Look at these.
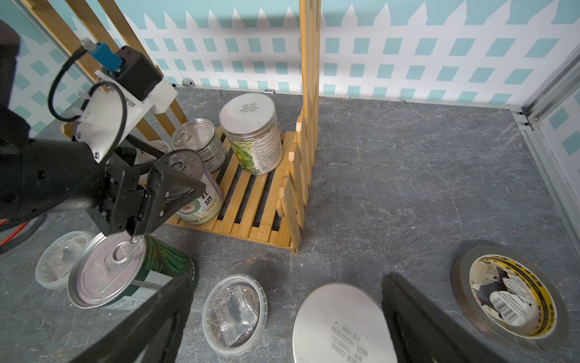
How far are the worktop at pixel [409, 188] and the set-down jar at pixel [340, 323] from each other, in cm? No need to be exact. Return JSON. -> {"value_cm": 25}
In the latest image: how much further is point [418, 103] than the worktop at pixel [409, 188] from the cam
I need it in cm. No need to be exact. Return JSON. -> {"value_cm": 10}
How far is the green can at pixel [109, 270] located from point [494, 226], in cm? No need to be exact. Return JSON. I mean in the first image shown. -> {"value_cm": 49}
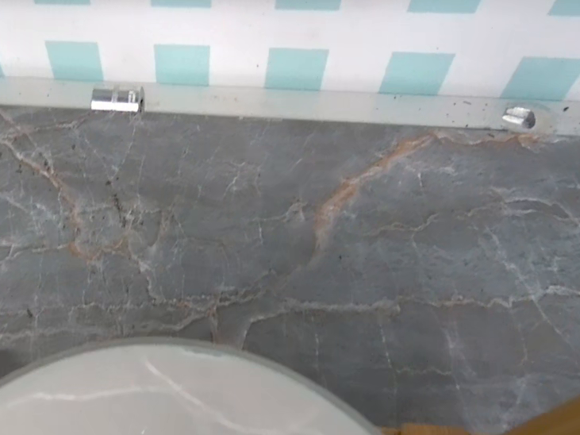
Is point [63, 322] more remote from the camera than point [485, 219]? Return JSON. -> {"value": false}
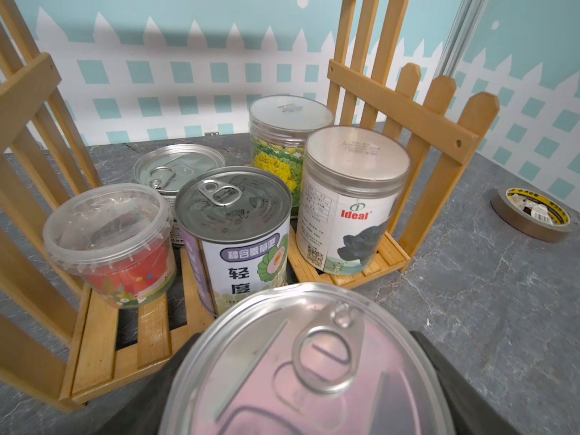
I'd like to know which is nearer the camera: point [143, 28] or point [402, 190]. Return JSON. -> {"value": "point [402, 190]"}
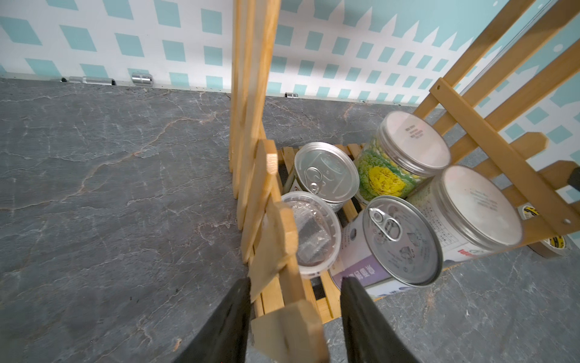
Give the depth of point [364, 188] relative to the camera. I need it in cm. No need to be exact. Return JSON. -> {"value_cm": 27}
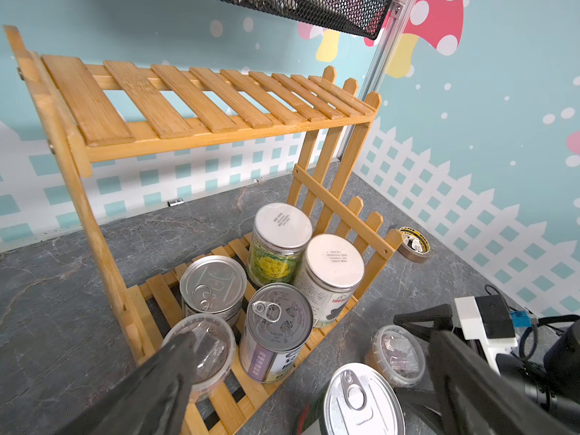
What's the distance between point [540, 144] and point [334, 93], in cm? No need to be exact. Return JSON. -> {"value_cm": 51}
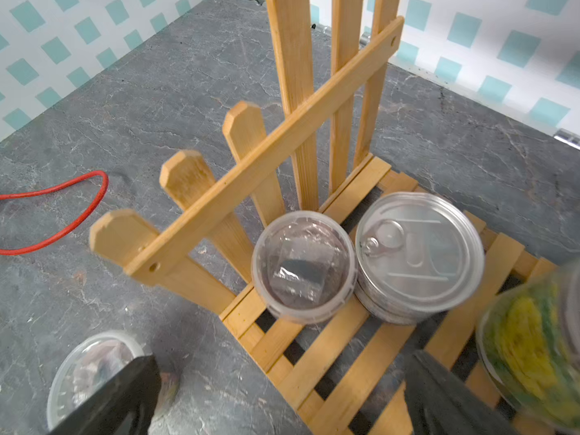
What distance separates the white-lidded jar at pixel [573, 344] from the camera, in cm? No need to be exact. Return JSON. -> {"value_cm": 12}
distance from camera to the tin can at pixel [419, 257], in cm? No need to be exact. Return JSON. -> {"value_cm": 18}
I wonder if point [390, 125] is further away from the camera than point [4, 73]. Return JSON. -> {"value": false}
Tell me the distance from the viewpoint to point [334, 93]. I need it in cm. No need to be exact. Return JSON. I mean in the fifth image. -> {"value_cm": 29}
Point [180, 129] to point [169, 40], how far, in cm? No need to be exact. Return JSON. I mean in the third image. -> {"value_cm": 13}
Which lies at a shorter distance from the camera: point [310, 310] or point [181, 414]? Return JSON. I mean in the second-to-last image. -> {"value": "point [181, 414]"}
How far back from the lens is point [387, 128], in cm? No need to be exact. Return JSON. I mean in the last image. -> {"value_cm": 33}
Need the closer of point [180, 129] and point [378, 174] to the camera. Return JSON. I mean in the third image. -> {"value": "point [378, 174]"}
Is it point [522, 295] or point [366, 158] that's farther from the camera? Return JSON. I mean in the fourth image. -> {"value": "point [522, 295]"}
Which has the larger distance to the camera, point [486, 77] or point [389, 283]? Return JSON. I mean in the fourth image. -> {"value": "point [486, 77]"}
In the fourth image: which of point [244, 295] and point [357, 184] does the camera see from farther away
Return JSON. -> {"value": "point [357, 184]"}
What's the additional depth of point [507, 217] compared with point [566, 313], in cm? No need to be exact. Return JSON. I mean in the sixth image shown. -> {"value_cm": 14}
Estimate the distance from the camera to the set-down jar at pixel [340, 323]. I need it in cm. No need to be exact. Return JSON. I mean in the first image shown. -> {"value_cm": 17}
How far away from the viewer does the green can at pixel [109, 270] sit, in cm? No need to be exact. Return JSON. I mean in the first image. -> {"value_cm": 20}
